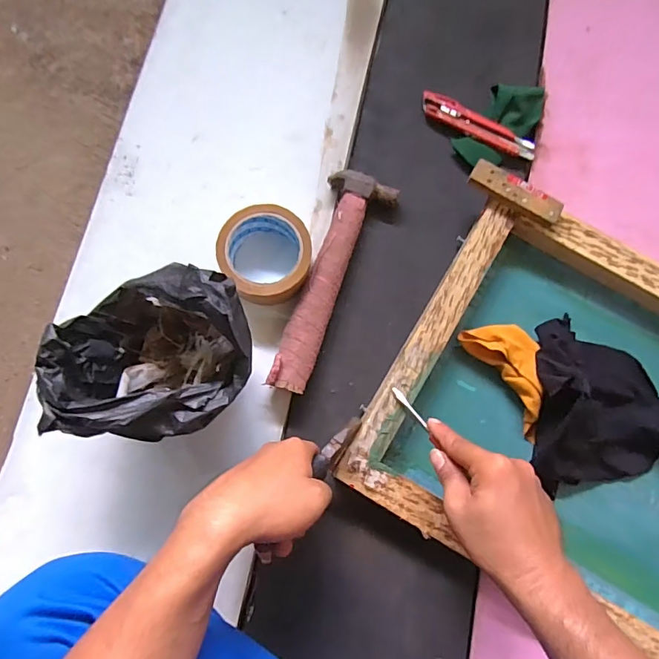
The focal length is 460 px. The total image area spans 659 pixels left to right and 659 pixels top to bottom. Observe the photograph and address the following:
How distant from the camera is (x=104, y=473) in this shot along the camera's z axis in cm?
48.5

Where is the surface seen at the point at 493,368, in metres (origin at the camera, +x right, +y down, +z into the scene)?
(0.182, 0.043, 0.515)

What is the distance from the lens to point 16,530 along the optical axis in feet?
1.488

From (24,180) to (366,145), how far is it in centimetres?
41.3

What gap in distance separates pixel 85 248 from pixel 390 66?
42.5 centimetres

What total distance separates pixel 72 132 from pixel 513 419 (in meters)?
0.619

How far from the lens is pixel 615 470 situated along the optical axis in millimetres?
498

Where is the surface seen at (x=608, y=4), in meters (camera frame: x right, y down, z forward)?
(0.365, -0.426, 0.604)

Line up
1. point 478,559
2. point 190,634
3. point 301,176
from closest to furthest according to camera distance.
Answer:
point 190,634 → point 478,559 → point 301,176

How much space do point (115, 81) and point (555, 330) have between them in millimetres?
603

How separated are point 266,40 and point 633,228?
20.00 inches

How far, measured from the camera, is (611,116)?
580mm

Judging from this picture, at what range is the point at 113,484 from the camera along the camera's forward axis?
484mm

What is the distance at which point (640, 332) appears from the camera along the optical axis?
53.3 centimetres

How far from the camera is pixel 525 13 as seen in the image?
1.934 ft

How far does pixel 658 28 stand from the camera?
1.957 feet

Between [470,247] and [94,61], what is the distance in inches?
20.18

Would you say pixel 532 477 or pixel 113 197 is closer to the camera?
pixel 532 477

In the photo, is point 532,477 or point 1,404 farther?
point 1,404

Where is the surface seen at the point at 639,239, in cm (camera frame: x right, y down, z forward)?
(37.7, -11.0, 56.2)

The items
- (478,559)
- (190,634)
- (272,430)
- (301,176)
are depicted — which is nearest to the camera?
(190,634)

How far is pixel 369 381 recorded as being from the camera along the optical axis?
51.5 centimetres

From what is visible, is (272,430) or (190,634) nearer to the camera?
(190,634)
